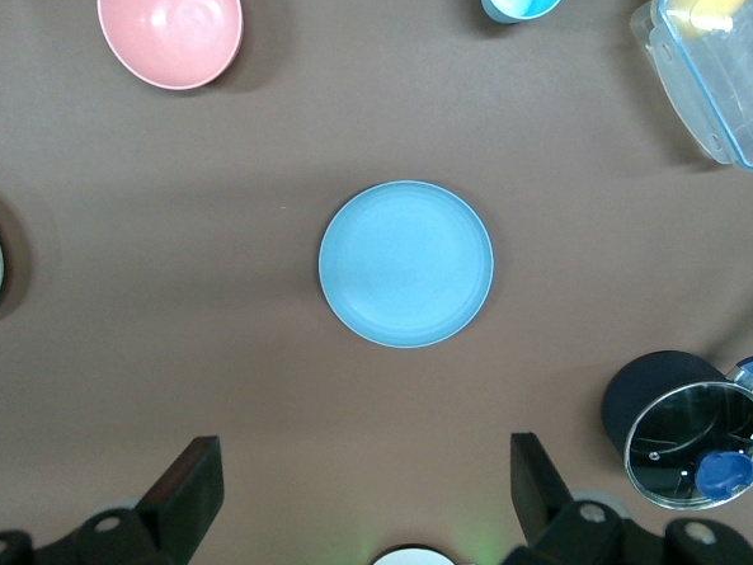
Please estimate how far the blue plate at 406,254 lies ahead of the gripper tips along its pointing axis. ~16.6 inches.
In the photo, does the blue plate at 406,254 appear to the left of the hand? Nope.
